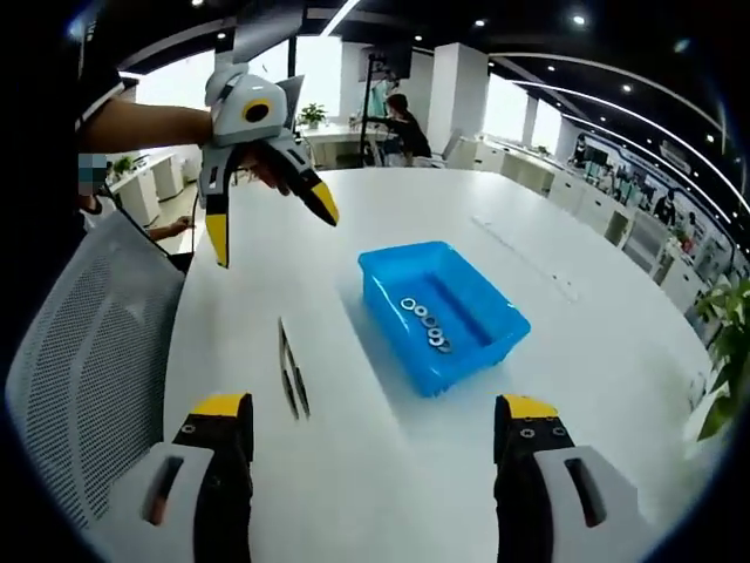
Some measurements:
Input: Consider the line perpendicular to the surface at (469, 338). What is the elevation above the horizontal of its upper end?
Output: Around 89 deg
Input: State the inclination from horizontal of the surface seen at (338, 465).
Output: Around 0 deg
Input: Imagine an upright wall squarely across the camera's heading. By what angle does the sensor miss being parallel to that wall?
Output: Around 39 deg
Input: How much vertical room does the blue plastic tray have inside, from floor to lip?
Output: Around 5.0 centimetres
